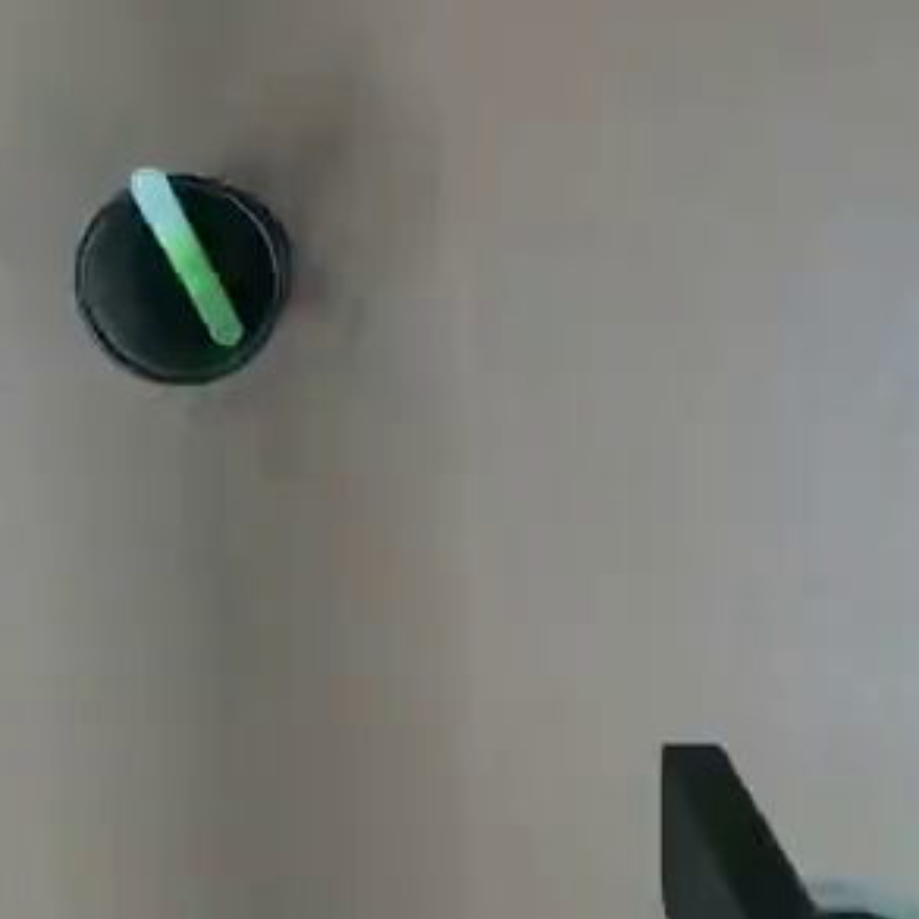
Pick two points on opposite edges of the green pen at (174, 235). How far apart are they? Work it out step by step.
Real size ≈ 8.2 cm
Edge pixels: (141, 171), (233, 346)
Apparent size = sqrt((233 - 141)^2 + (346 - 171)^2) = 198 px
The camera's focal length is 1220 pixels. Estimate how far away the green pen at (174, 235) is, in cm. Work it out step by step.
Depth = focal length * real size / apparent size = 1220 * 8.2 / 198 = 50.5 cm
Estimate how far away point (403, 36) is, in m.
0.597
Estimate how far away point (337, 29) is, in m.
0.597
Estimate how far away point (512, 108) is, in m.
0.598
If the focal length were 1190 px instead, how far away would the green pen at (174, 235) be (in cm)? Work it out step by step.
Depth = focal length * real size / apparent size = 1190 * 8.2 / 198 = 49.3 cm
